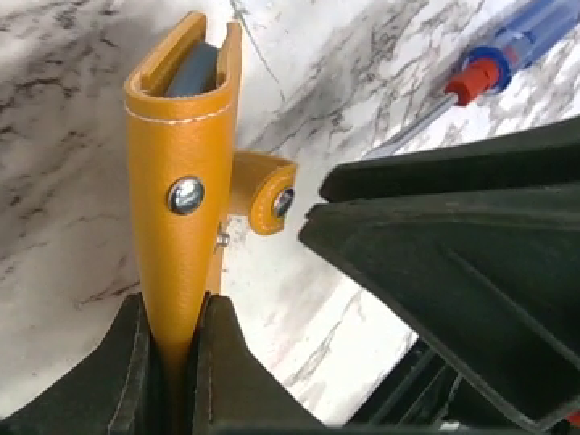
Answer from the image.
- please estimate depth for the point at (342,411)
Answer in centimeters. Digits only.
= 34.8
- Camera-wise, the point at (202,335) or the point at (405,102), which is closer?
= point at (202,335)
- Estimate how far the point at (361,237) lies from the point at (342,411) in the physical scene. Answer in centimeters. Digits only.
= 20.2
- Guess how far the point at (331,232) is from the lens. Answer in centimeters. Digits only.
= 17.4
- Taking depth into account, what's the distance between the point at (252,179) and the point at (331,232) (centimeters)? Digits only.
= 2.6
- Which is at a greater distance from the camera, the point at (318,58) or the point at (252,179)?
= point at (318,58)
